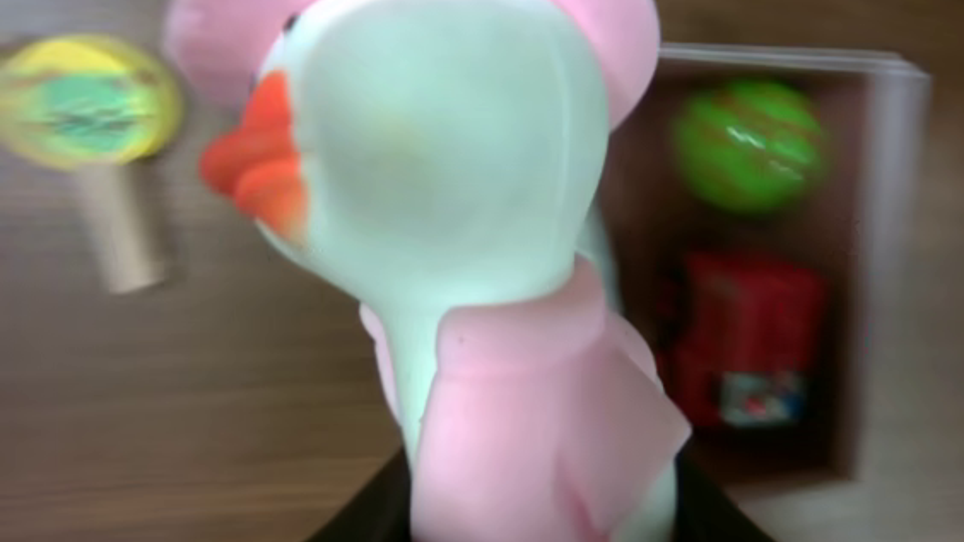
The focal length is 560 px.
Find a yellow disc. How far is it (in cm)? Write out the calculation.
Pixel: (89, 94)
Endpoints: (90, 35), (90, 163)
Span in pixels = 163 − 35 = 128 px
Physical span ≈ 4.9 cm
Depth = focal length × physical span / span in pixels = 560 × 4.9 / 128 = 21.4 cm
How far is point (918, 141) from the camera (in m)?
0.340
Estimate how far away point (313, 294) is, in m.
0.266
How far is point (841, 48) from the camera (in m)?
0.313
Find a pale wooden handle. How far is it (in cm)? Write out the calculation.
Pixel: (130, 252)
Endpoints: (103, 165), (141, 287)
Span in pixels = √((141 − 103)² + (287 − 165)²) = 128 px
Physical span ≈ 5.2 cm
Depth = focal length × physical span / span in pixels = 560 × 5.2 / 128 = 22.8 cm
